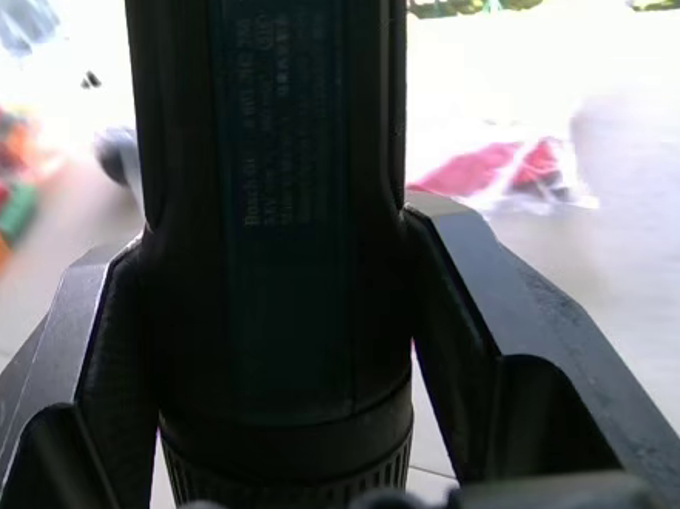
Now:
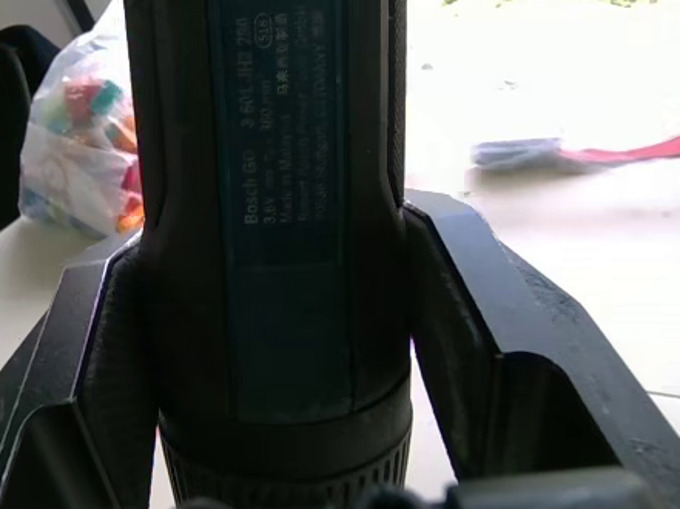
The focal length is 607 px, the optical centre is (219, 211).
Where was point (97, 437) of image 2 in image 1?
on the gripper
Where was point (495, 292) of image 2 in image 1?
on the gripper
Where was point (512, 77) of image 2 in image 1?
hidden
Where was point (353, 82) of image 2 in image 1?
on the gripper
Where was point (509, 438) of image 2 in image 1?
on the gripper
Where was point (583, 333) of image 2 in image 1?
on the gripper
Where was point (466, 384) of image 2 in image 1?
on the gripper
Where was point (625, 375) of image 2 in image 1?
on the gripper
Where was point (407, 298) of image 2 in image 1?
on the gripper
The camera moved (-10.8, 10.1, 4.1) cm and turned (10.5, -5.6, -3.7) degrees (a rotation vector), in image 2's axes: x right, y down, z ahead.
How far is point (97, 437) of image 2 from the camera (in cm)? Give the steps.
Match in image 1: it moves with the camera, so can't triangulate
Depth ≈ 6.2 cm
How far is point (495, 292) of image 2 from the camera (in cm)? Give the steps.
Match in image 1: it moves with the camera, so can't triangulate
Depth ≈ 6.3 cm
